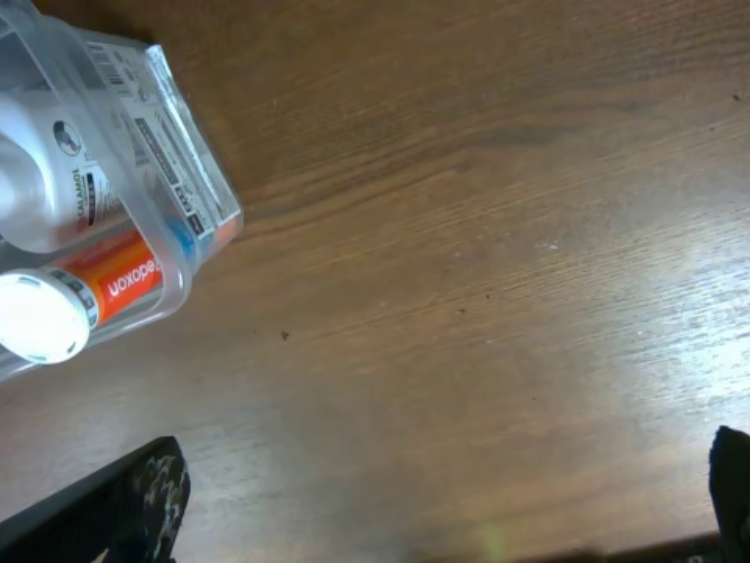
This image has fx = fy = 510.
- the barcode label at (97, 52) horizontal side vs hand: left
- the barcode label at (97, 52) camera depth: 21.4 centimetres
- axial distance tip to the white bottle at (21, 182): 11.3 centimetres
- tool tip to the container at (7, 49): 23.6 centimetres
- wrist-cam end effector alignment to the white bottle at (21, 182): 15.3 centimetres left / 2.6 centimetres up
- the barcode label at (97, 52) above/below tool axis (wrist cam): 7.0 centimetres up
